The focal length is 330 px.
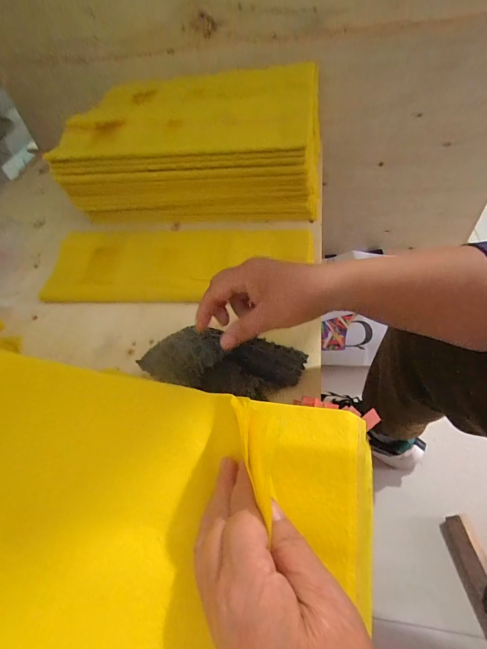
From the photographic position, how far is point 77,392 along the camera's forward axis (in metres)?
0.270

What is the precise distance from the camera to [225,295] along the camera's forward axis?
291mm

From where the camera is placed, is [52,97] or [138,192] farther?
[52,97]

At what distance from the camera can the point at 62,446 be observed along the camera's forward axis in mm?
250

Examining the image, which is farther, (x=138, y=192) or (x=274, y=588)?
(x=138, y=192)

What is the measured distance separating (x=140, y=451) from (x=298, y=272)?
7.53 inches

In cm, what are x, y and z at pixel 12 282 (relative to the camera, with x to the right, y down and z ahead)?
(-33.0, -6.0, 46.8)

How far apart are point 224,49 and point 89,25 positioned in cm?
24.7

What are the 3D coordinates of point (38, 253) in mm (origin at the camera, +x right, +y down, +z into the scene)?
(-322, -112, 515)

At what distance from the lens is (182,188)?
0.470m

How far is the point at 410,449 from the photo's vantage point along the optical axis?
0.610 m

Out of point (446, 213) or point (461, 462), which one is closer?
point (461, 462)

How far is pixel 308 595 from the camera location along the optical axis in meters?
0.148

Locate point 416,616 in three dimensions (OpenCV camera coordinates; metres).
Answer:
(0.277, 0.470, 0.527)

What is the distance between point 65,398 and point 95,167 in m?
0.347

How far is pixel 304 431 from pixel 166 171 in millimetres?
389

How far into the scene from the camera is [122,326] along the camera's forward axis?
406 millimetres

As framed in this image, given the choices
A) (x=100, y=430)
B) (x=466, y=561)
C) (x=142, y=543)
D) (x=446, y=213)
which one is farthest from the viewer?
(x=446, y=213)

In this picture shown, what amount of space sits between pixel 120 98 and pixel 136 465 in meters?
0.625

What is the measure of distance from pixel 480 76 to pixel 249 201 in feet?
1.588

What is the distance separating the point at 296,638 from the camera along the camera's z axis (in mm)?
133

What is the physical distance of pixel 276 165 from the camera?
423 millimetres

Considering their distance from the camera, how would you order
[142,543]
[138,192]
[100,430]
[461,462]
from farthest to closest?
[461,462]
[138,192]
[100,430]
[142,543]
